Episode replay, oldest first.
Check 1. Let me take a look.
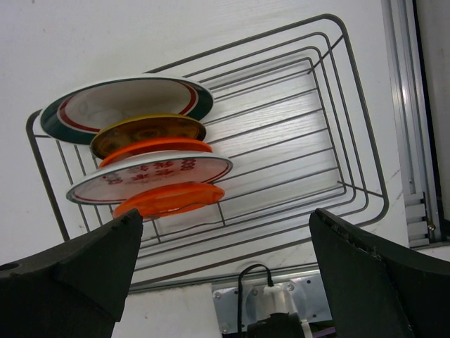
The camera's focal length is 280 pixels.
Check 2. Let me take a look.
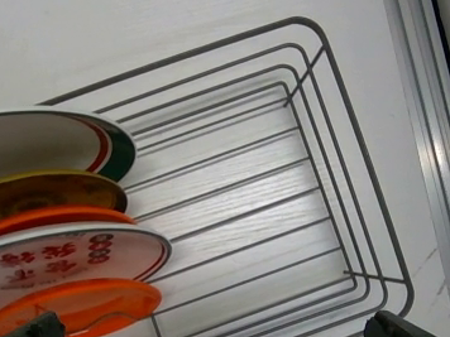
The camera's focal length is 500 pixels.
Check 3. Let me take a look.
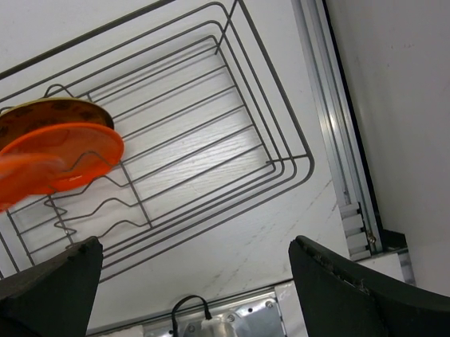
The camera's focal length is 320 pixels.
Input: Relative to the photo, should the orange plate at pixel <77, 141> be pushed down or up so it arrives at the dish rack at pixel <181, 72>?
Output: up
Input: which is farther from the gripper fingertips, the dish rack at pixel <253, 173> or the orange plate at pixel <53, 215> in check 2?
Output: the dish rack
